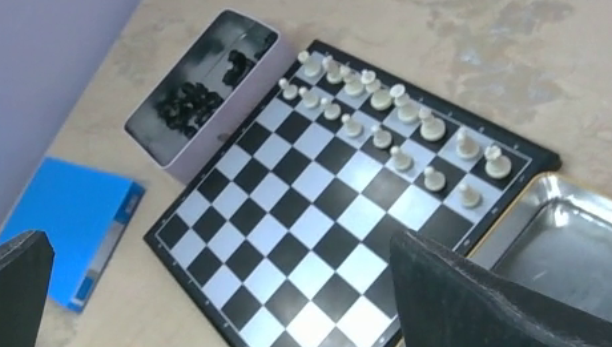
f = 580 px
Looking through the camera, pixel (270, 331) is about 0.48 m away.
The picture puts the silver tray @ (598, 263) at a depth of 0.42 m.
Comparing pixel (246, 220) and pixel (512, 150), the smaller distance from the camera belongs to pixel (512, 150).
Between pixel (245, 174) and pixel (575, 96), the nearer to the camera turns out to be pixel (575, 96).
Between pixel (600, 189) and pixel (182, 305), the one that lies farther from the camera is pixel (182, 305).
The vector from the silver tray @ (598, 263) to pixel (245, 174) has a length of 0.31 m.
